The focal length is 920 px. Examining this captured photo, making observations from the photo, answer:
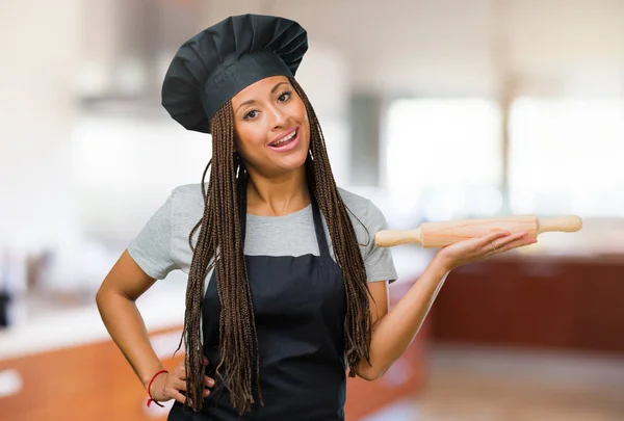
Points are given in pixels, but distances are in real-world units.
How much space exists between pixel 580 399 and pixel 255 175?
415 centimetres

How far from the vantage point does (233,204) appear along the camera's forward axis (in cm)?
141

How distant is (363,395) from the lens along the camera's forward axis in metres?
4.39

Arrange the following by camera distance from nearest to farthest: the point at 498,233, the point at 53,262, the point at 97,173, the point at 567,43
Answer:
the point at 498,233 → the point at 53,262 → the point at 97,173 → the point at 567,43

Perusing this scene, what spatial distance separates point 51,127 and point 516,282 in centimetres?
338

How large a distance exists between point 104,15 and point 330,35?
3.34 m

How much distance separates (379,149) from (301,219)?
21.5 ft

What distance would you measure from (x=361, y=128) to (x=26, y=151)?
4464 mm

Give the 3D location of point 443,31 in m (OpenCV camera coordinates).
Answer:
(1.02, -1.39, 7.18)

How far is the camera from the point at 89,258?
375cm

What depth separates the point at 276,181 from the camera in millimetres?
1458

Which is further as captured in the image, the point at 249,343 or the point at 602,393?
the point at 602,393

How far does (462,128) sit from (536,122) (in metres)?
0.61

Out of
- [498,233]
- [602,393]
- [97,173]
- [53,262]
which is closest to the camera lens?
[498,233]

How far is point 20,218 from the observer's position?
3783mm

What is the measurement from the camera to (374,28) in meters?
7.36

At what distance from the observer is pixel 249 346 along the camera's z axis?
136 centimetres

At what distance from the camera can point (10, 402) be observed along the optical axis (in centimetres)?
220

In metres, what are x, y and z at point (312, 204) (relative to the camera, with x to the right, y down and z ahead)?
(0.00, -0.01, 1.46)

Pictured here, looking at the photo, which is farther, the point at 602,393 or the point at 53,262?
the point at 602,393

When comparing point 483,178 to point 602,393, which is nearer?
point 602,393

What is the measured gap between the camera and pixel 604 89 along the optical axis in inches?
279

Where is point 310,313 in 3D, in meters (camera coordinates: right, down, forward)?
(0.00, 0.15, 1.37)
